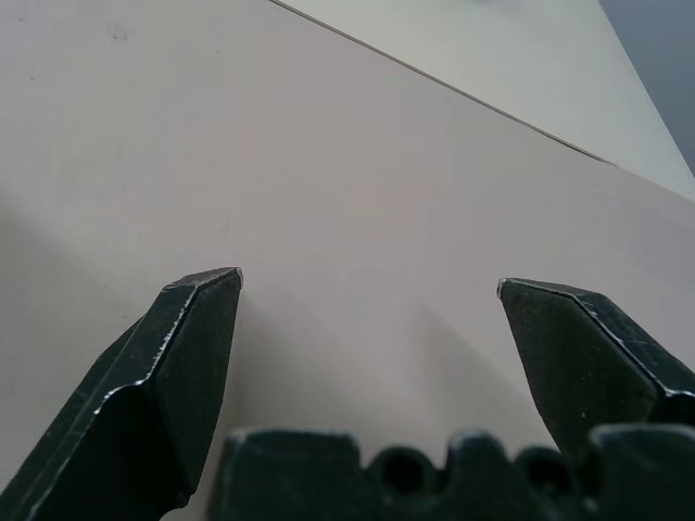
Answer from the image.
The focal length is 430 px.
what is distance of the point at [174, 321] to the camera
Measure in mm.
It's about 66 millimeters away.

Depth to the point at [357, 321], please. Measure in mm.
Roughly 128 millimeters from the viewpoint.

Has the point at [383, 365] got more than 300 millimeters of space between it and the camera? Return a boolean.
false

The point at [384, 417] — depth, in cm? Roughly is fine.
11 centimeters.

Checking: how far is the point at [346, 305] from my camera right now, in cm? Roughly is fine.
Maybe 13 centimeters.

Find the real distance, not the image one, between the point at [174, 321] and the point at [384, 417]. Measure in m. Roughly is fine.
About 0.07 meters, straight-line.

